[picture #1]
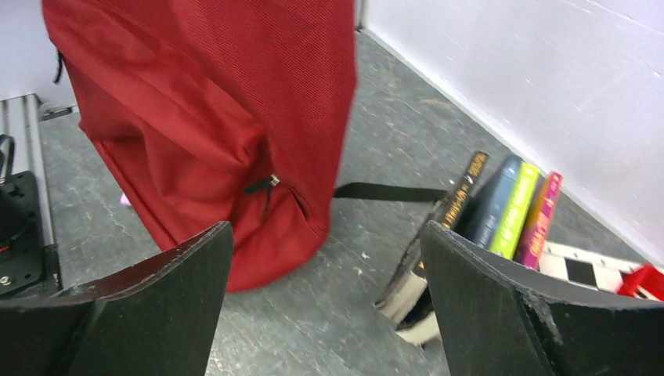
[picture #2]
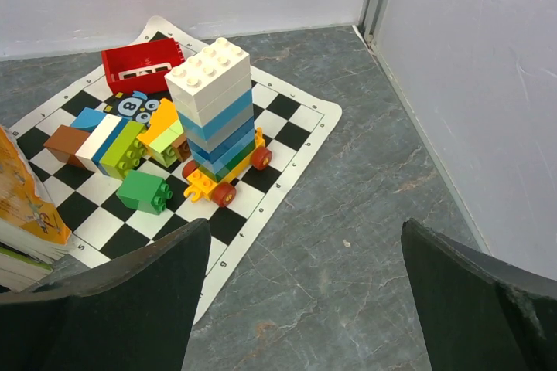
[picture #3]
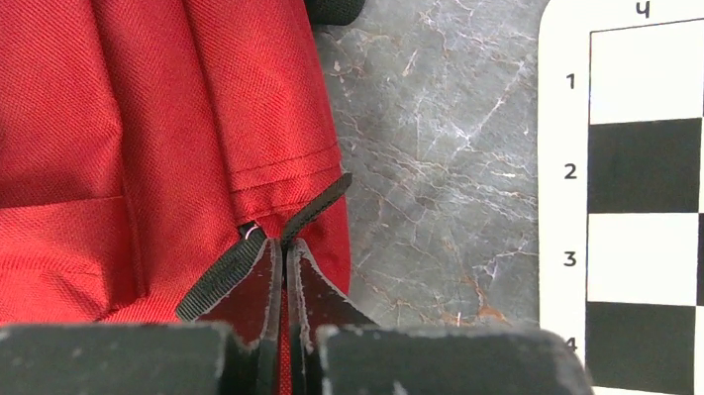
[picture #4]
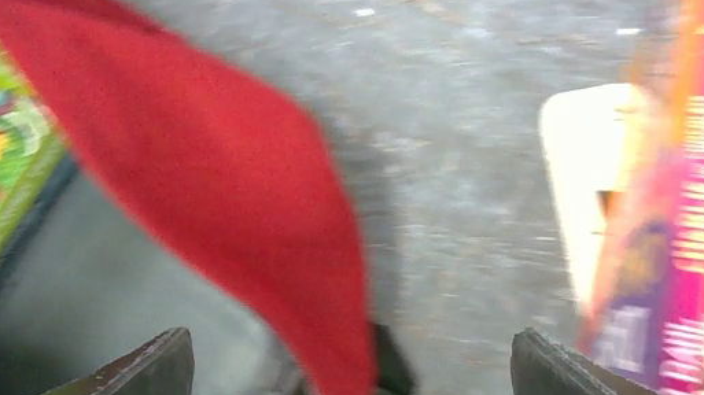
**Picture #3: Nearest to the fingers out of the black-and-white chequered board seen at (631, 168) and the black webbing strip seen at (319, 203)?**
the black webbing strip

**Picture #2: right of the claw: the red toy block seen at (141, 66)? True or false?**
false

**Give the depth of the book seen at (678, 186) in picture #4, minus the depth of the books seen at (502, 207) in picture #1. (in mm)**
-157 millimetres

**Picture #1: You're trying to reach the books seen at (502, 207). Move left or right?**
right

